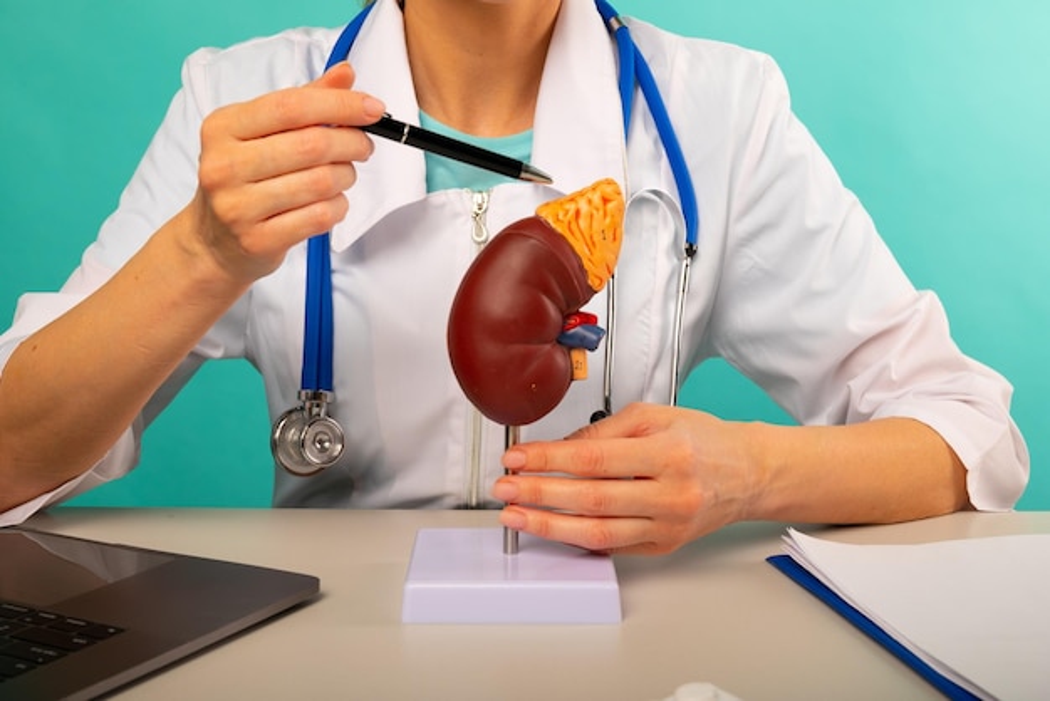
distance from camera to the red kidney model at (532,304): 111.1 centimeters.
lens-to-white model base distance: 109.3 centimeters.
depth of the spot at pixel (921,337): 139.7 centimeters.
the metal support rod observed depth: 114.5 centimeters.
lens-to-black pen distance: 114.4 centimeters.
